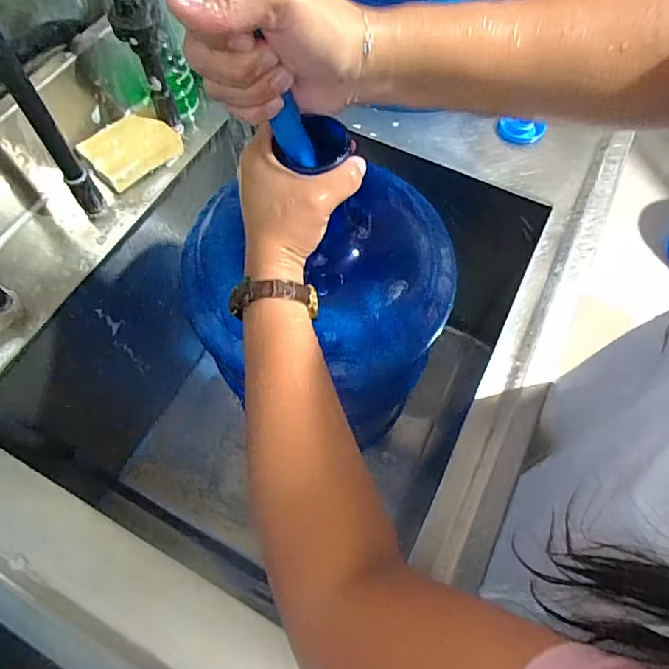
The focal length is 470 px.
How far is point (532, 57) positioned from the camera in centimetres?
26.8

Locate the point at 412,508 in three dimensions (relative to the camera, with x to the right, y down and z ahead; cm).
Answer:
(11.9, 26.5, 72.0)

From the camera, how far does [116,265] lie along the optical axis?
567 millimetres

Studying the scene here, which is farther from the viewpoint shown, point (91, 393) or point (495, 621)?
point (91, 393)

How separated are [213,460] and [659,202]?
171.5 centimetres

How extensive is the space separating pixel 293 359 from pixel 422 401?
0.546 metres

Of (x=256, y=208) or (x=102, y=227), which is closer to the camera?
(x=256, y=208)

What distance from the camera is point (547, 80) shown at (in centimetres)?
27.6

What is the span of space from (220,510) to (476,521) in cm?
46.6

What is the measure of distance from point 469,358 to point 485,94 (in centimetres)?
58.6

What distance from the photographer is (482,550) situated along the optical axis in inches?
15.05

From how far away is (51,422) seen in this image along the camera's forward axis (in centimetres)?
60.2

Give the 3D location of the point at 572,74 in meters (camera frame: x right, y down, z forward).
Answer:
(0.138, -0.151, 0.274)

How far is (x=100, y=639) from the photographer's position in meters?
0.370

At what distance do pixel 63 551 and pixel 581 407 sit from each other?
1.480 ft

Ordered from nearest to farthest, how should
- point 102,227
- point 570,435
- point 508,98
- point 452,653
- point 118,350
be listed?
point 452,653, point 508,98, point 570,435, point 102,227, point 118,350

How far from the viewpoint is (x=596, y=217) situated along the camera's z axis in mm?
551

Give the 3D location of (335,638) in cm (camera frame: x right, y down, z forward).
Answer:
(0.0, 14.0, 21.7)

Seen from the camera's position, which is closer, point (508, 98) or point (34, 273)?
point (508, 98)

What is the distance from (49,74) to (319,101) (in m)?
0.423

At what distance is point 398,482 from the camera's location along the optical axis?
74.7cm

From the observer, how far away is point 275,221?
313mm

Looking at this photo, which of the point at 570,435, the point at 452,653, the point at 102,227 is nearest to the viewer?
the point at 452,653
